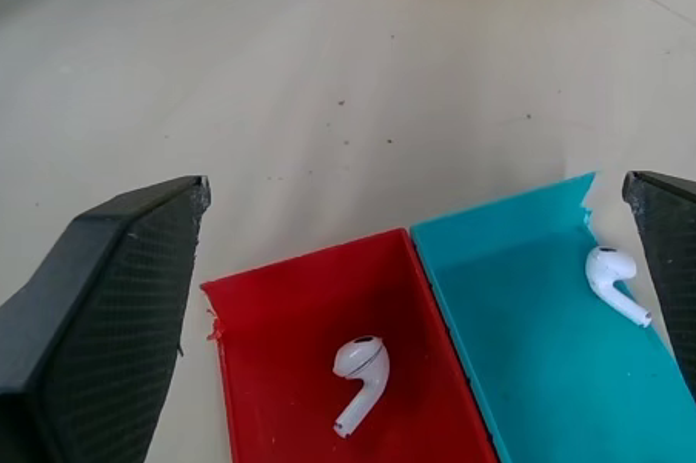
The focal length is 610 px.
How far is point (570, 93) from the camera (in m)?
0.292
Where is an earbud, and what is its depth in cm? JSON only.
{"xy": [362, 359], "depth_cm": 18.4}
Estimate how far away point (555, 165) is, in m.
0.263
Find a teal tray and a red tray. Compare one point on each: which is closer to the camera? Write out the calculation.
Teal tray: at (592, 416), depth ~ 18.2 cm
Red tray: at (287, 313), depth ~ 20.6 cm
Compare the depths: 18.2 < 20.6
Closer: teal tray
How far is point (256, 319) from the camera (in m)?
0.205
